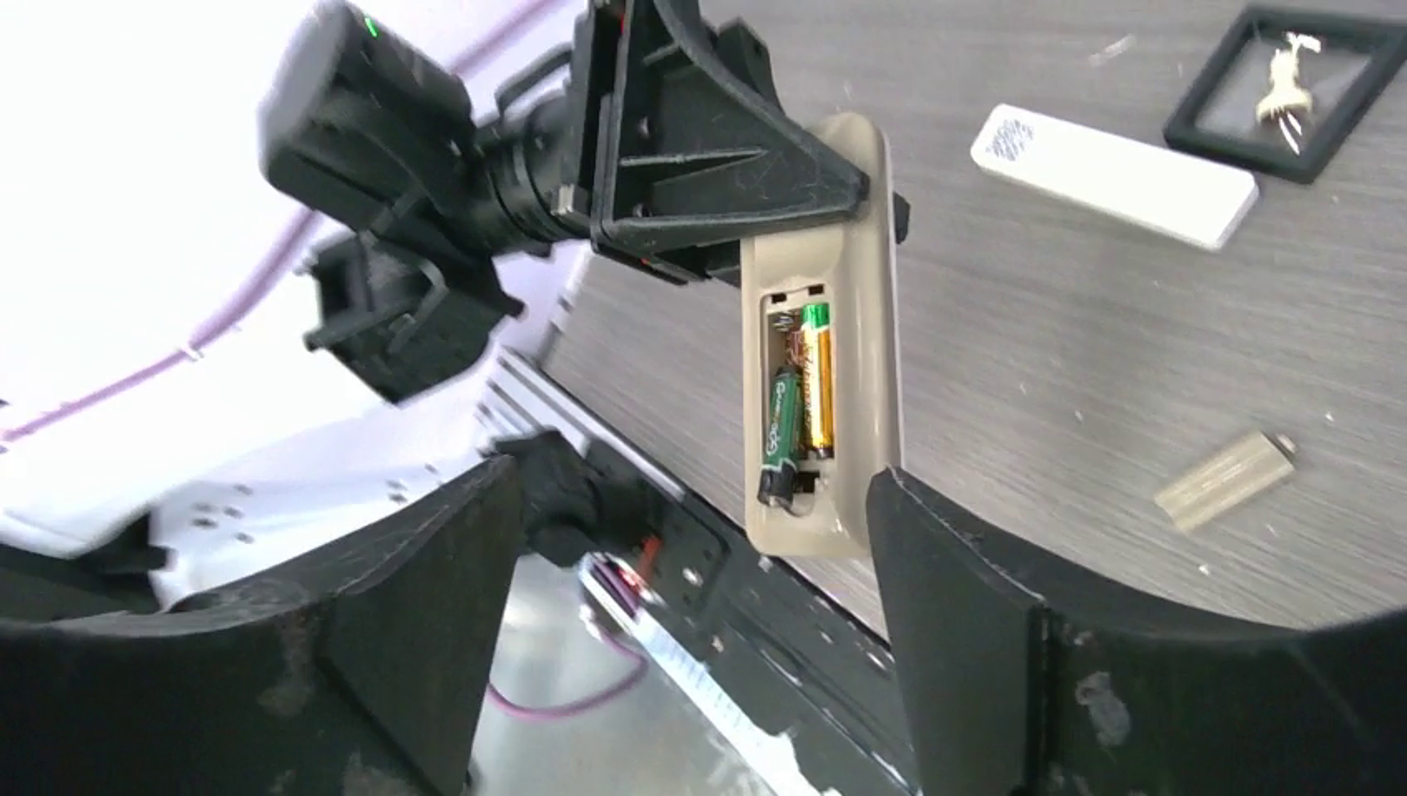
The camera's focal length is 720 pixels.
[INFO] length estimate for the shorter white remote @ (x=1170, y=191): 15 centimetres
